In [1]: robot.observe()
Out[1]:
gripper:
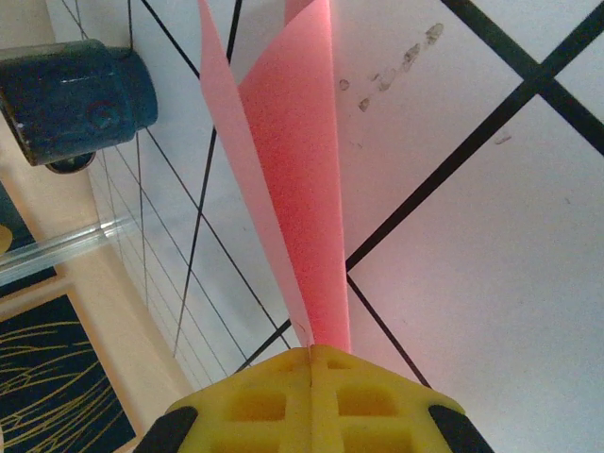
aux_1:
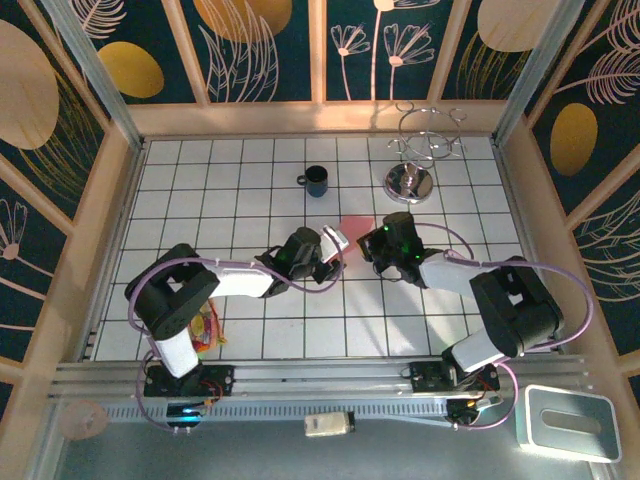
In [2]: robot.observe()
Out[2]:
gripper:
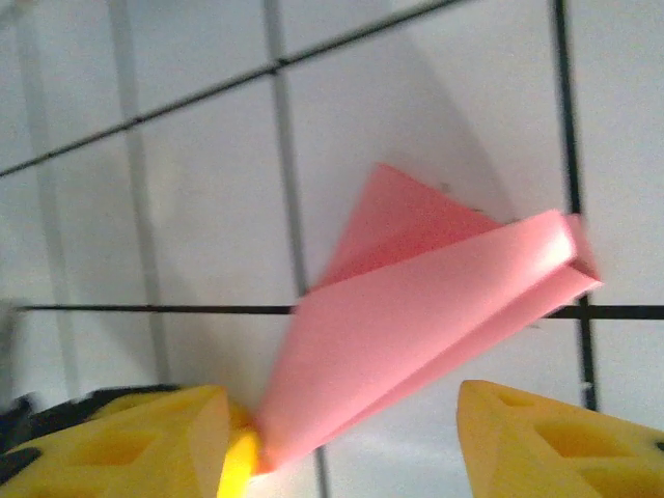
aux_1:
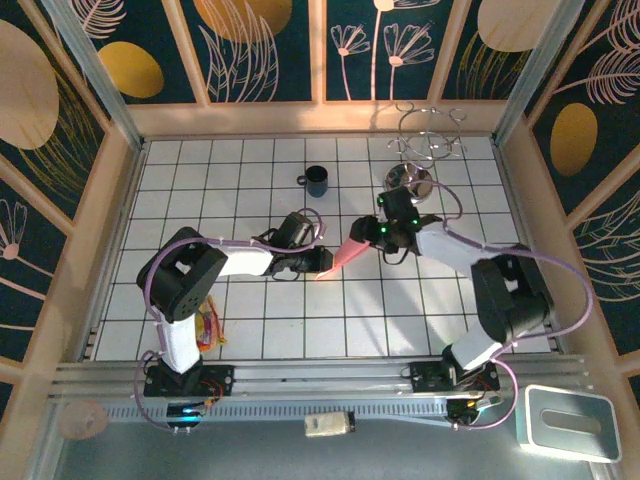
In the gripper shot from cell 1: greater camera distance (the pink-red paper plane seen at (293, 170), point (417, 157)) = The pink-red paper plane seen at (293, 170).
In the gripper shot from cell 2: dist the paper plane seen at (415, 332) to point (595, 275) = 0.056 meters.
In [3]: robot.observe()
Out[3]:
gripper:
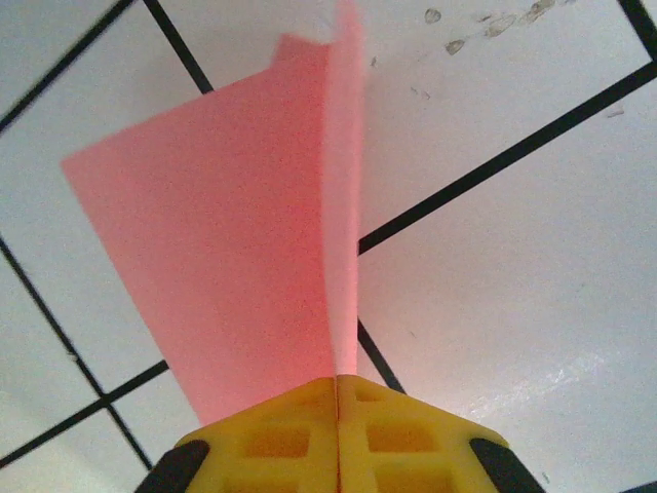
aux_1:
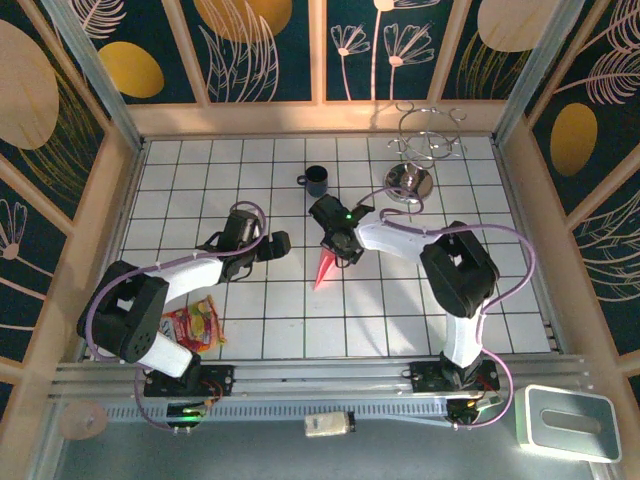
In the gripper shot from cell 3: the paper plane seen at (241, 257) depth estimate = 0.125 meters.
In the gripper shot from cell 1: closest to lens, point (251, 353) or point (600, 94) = Point (600, 94).
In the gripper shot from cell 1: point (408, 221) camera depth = 0.119 meters.
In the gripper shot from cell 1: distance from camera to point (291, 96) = 0.132 meters.
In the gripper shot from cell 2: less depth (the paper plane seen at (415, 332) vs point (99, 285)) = The paper plane seen at (415, 332).
